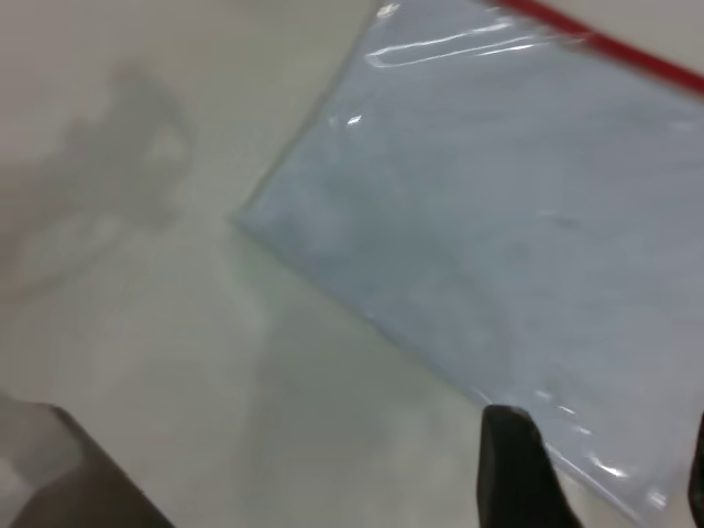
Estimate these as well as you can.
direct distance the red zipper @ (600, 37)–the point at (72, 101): 42.0 cm
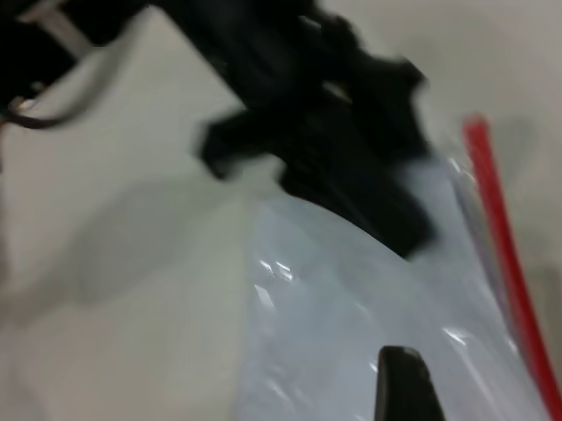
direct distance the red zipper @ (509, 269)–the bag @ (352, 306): 10.1 cm
